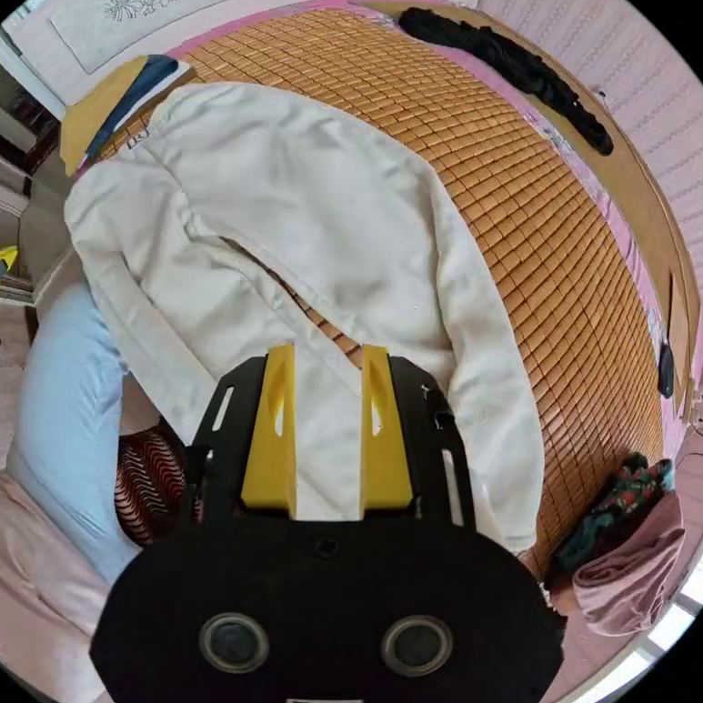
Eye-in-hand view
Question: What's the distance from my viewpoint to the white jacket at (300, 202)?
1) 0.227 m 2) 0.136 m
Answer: 1) 0.227 m

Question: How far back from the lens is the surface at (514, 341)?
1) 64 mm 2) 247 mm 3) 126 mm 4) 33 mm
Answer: 2) 247 mm

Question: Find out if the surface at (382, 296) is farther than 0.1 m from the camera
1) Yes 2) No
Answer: 1) Yes

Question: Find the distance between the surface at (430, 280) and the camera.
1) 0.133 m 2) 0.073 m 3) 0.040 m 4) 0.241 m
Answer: 4) 0.241 m

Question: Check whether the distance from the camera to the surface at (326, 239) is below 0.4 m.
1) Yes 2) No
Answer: 1) Yes

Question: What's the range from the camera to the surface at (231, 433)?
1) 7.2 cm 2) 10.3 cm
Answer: 1) 7.2 cm

